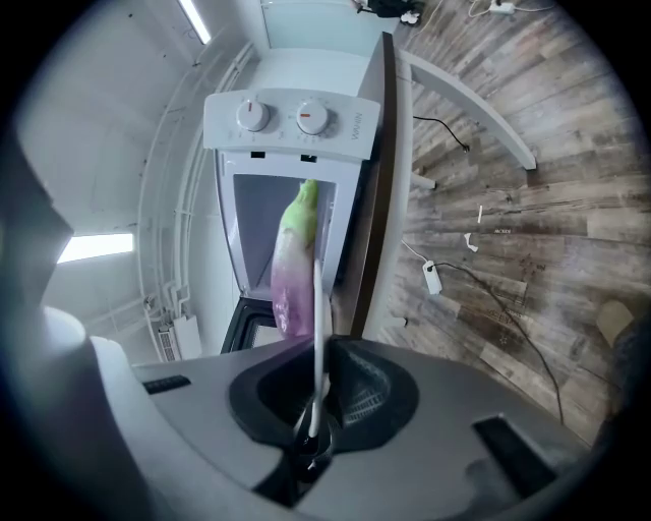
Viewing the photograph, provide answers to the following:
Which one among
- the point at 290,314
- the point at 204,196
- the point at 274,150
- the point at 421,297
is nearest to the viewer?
the point at 290,314

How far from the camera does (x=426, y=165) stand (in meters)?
1.021

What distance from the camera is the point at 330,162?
0.209 metres

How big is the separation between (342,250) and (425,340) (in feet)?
3.429

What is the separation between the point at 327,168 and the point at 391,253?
0.168 m

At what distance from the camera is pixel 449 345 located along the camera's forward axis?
26.66 inches

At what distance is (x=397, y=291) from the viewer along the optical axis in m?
1.361

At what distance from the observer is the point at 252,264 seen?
361 mm

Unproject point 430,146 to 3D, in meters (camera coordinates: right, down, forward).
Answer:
(0.851, -0.913, 0.948)

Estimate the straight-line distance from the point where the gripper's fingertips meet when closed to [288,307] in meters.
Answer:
0.027

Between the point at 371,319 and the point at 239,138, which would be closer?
the point at 239,138

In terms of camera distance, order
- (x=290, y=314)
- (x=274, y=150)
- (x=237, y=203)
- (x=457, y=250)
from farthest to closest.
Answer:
1. (x=457, y=250)
2. (x=237, y=203)
3. (x=274, y=150)
4. (x=290, y=314)

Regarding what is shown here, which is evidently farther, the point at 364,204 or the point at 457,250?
the point at 457,250

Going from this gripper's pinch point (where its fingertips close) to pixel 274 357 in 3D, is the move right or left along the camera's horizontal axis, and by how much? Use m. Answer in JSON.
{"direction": "left", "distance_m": 0.020}

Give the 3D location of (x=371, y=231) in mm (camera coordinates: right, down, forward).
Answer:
(64, -37, 212)

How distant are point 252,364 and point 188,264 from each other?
10.597 ft

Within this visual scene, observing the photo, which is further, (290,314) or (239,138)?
(239,138)

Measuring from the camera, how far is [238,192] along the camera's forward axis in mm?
239

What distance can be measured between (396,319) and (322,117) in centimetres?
135.8

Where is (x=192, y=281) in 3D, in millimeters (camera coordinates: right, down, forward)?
(-2432, 431, 2258)

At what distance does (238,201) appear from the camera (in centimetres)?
24.7

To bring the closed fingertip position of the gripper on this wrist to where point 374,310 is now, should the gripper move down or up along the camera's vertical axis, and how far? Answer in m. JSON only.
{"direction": "down", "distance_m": 0.043}

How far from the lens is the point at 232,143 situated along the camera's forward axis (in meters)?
0.166

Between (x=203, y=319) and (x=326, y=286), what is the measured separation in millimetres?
3357

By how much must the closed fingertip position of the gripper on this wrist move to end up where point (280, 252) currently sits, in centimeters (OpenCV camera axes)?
(-2.8, -5.7, 0.6)

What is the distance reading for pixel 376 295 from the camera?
0.253 m

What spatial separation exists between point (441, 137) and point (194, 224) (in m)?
3.365
